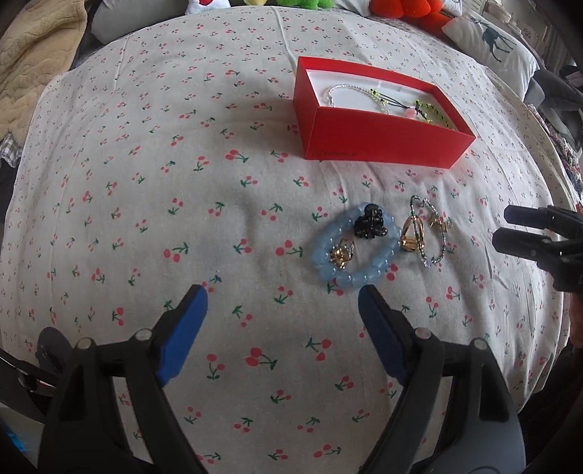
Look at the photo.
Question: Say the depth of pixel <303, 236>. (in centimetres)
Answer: Depth: 15.7 cm.

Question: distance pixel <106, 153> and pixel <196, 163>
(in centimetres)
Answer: Roughly 12.4 cm.

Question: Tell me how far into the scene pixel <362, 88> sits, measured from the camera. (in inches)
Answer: Looks like 7.4 in.

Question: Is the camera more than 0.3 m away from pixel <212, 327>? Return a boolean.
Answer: False

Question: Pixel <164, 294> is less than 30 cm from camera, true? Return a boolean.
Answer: True

